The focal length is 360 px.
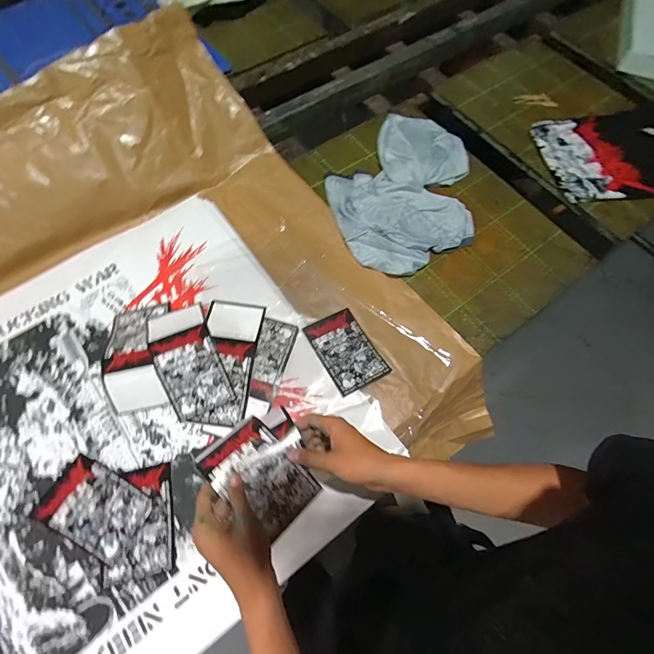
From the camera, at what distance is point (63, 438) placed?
555 millimetres

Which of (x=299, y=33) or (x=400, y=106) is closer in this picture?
(x=400, y=106)

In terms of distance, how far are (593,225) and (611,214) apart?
1.43 inches

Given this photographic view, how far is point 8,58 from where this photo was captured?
35.65 inches

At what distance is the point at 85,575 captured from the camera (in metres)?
0.49

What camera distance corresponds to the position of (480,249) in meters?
0.72

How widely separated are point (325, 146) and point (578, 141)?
56.5 cm

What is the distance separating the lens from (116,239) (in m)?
0.70

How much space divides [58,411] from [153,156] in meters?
0.49

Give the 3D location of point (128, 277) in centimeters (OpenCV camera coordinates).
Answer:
(-36.9, -9.2, 66.7)

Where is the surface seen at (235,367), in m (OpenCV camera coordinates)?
(-0.151, 0.067, 0.595)

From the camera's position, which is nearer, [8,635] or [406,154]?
[8,635]

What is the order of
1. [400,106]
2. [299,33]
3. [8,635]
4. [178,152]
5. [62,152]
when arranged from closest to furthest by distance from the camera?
[8,635] < [62,152] < [178,152] < [400,106] < [299,33]

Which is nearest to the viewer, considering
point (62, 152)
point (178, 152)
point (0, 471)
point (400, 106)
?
point (0, 471)

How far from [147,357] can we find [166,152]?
42.4 centimetres

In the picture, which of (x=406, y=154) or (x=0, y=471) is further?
(x=406, y=154)

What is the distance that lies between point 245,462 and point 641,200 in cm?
92.4

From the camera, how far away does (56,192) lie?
0.66 meters

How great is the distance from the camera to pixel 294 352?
2.037 feet

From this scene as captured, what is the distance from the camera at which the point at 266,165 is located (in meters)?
0.80

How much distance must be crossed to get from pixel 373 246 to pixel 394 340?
192mm

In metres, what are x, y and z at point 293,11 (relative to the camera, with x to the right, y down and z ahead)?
(-0.110, -1.039, 1.184)

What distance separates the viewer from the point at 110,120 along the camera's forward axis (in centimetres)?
65.1
